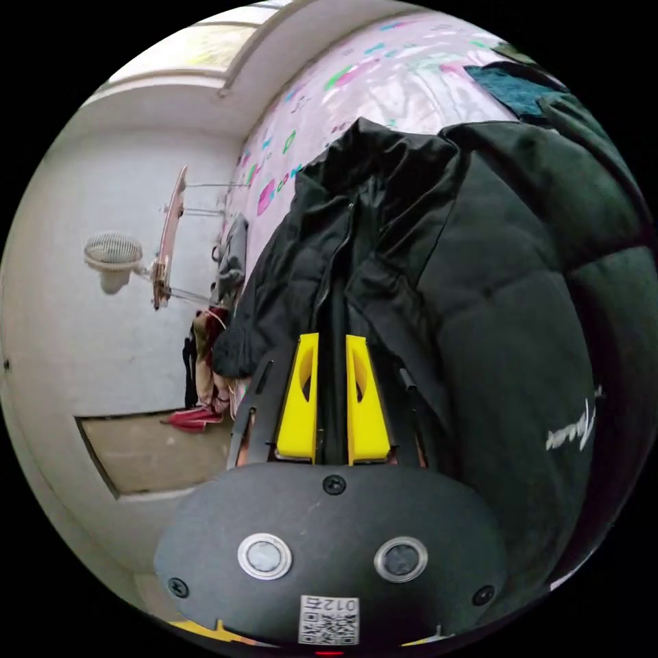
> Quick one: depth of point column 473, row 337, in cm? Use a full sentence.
Along the camera's viewing axis, point column 473, row 337 is 10.1 cm out.
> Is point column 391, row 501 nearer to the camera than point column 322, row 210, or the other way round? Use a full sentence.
Looking at point column 322, row 210 and point column 391, row 501, the camera sits closer to point column 391, row 501.
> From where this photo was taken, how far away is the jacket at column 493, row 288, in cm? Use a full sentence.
The image puts the jacket at column 493, row 288 at a depth of 9.0 cm.
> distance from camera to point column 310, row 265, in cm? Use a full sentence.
The estimated depth of point column 310, row 265 from the camera is 28.6 cm.
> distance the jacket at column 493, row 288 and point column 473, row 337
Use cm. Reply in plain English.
Straight-line distance, the jacket at column 493, row 288 to point column 473, row 337: 3.3 cm.
